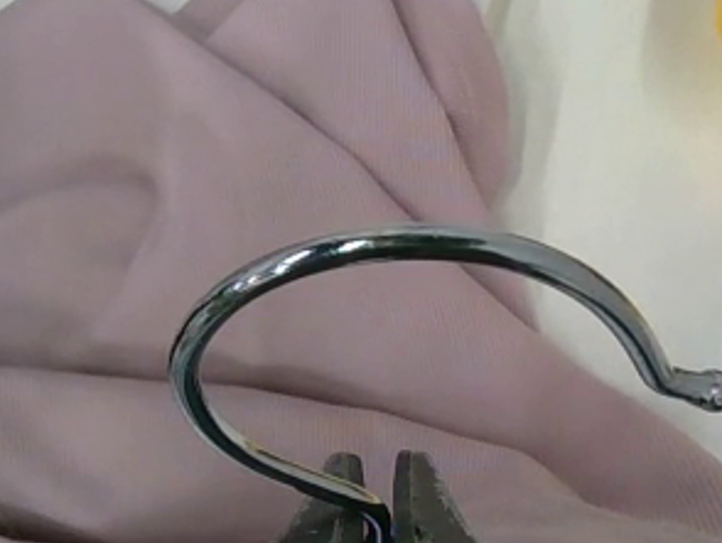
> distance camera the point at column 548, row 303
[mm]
284 millimeters.
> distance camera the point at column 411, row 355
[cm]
27.0 centimeters.
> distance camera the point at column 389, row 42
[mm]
271 millimeters.
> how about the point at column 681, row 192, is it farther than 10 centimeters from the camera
Yes.
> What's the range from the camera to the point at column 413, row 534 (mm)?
107 millimeters.
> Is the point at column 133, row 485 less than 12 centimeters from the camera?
No.
